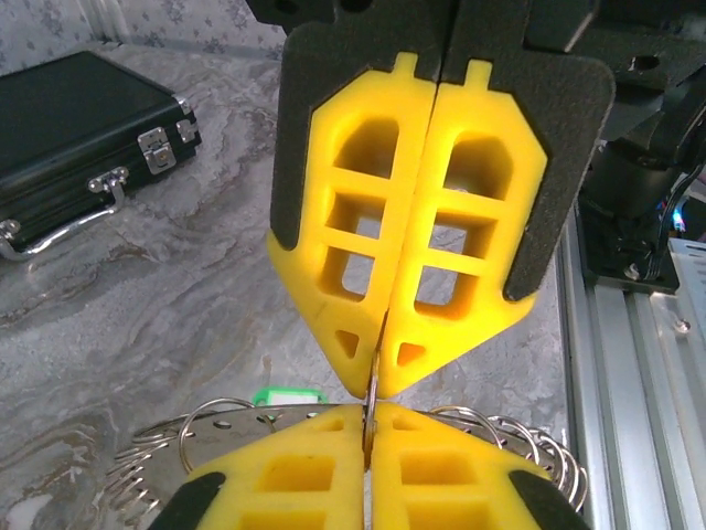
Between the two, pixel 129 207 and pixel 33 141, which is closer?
pixel 33 141

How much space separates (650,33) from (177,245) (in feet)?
1.187

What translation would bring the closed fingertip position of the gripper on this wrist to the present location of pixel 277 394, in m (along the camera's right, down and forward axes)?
(-0.054, 0.049, 0.187)

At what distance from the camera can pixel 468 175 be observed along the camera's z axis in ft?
0.281

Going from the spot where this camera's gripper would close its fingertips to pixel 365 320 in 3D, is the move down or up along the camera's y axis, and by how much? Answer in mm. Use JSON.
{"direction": "up", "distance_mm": 24}

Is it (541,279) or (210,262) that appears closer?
(541,279)

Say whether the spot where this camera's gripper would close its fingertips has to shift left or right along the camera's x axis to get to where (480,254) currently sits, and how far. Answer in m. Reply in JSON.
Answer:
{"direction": "right", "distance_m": 0.021}

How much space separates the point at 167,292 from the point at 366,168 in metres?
0.296

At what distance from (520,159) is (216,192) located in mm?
394

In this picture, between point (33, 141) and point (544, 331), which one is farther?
point (33, 141)

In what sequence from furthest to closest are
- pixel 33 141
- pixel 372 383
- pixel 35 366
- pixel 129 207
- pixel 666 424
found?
pixel 129 207, pixel 33 141, pixel 35 366, pixel 666 424, pixel 372 383

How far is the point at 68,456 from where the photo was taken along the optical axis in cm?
25.5

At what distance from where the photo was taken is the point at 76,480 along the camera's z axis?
0.246 m

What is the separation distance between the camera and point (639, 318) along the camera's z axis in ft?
1.064

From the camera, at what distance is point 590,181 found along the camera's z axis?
15.11 inches

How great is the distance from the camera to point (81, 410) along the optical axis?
0.901 ft

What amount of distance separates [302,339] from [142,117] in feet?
0.837

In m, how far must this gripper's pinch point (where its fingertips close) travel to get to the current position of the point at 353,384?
0.012

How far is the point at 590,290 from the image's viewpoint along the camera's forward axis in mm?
345

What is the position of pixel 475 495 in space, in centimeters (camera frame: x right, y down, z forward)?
(1.6, 3.1, 5.8)

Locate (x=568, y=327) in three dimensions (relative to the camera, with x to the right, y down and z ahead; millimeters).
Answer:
(158, 46, 323)

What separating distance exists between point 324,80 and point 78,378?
0.999ft

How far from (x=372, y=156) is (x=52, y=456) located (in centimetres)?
28.5

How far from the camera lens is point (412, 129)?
71mm

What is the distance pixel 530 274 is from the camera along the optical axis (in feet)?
0.246

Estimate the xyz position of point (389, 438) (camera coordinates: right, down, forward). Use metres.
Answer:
(0.005, 0.029, 0.073)

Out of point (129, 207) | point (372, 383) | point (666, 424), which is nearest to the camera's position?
point (372, 383)
